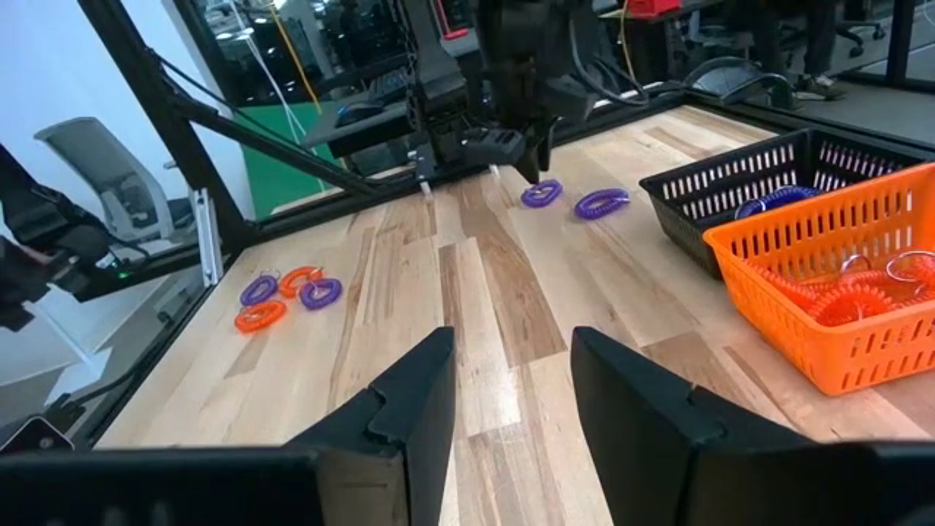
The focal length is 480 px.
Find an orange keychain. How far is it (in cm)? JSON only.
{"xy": [307, 272], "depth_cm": 56.6}
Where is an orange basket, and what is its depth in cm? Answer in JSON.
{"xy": [871, 219], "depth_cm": 30.4}
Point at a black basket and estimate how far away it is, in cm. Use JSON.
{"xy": [823, 161], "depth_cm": 38.6}
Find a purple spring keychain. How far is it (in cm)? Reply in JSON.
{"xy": [602, 202], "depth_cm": 50.8}
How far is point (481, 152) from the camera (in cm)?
47.1
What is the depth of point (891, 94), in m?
2.598
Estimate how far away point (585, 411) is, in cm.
9.6
